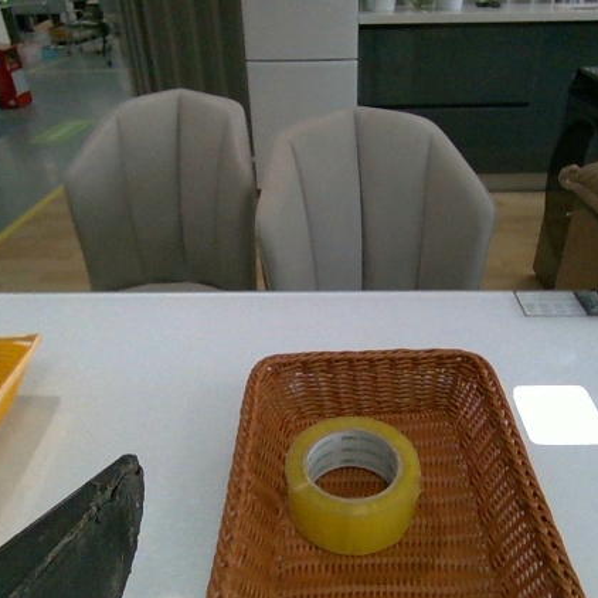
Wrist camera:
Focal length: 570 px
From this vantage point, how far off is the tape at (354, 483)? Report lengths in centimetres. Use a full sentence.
In this image, the depth of the tape at (354, 483) is roughly 51.8 cm.
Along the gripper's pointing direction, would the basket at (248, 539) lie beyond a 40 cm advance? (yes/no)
No.
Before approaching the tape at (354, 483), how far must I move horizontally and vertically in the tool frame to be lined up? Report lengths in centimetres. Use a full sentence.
It's 1.4 cm to the right and 29.9 cm down in the gripper's frame.
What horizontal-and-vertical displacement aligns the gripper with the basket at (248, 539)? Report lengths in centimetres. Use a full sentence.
You point straight at the basket at (248, 539) after moving 7.0 cm to the left and 27.0 cm down.
